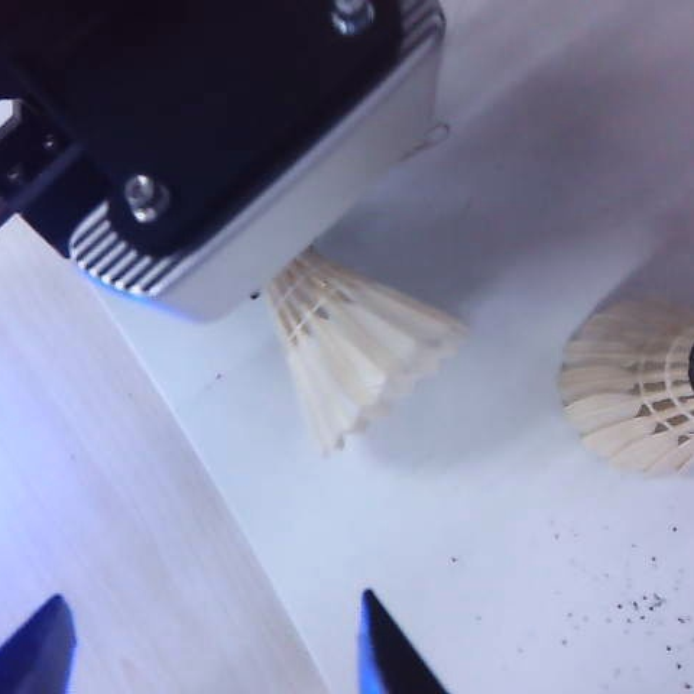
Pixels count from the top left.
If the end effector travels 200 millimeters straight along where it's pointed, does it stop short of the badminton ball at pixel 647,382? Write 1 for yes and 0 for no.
0
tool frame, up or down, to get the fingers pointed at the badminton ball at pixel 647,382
Move down.
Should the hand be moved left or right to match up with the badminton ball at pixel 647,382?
The badminton ball at pixel 647,382? right.
